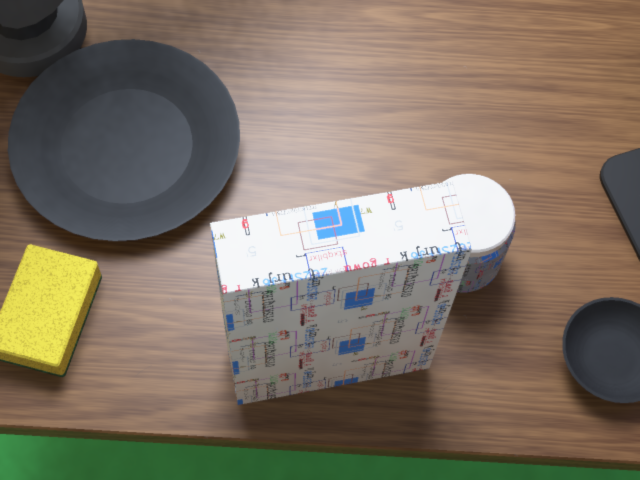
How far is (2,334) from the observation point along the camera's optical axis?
1081 mm

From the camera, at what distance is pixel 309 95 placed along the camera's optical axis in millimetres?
1240

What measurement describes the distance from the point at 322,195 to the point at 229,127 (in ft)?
0.395

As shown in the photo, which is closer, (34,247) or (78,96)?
(34,247)

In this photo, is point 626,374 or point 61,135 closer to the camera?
point 626,374

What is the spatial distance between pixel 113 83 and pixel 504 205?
443mm

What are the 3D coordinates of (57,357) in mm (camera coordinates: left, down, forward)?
(244, 109, 1073)

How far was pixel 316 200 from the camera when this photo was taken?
3.898 ft

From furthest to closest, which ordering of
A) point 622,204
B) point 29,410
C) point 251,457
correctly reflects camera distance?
1. point 251,457
2. point 622,204
3. point 29,410

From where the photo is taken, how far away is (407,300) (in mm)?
930

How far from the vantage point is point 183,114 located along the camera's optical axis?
122.2cm

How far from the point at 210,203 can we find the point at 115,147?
119mm

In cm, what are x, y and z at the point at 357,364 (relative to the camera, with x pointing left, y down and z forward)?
(-3.4, 11.4, 105.7)

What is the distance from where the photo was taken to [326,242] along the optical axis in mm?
857

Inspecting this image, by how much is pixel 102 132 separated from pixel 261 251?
421 mm

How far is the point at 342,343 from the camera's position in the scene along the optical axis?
0.994 metres

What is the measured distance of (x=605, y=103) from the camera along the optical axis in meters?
1.246
